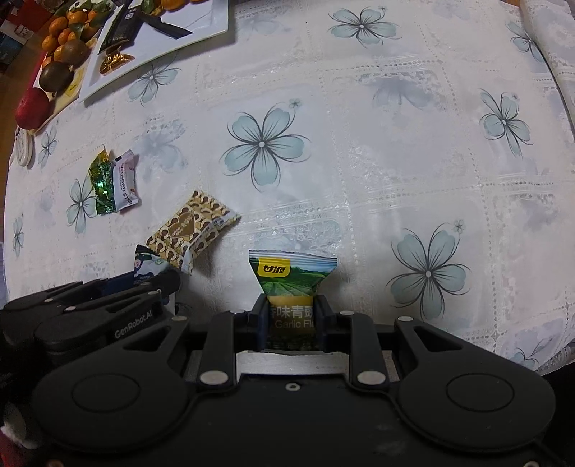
<question>For this image, determine the depth of pixel (440, 276).</question>
<answer>roughly 20.3 centimeters</answer>
<question>Which is farther from the spot the photo was taken from, pixel (152, 214) or pixel (377, 305)?</question>
<answer>pixel (152, 214)</answer>
<question>Which object lies further away from the lens, pixel (117, 263) or pixel (327, 291)?</question>
<answer>pixel (117, 263)</answer>
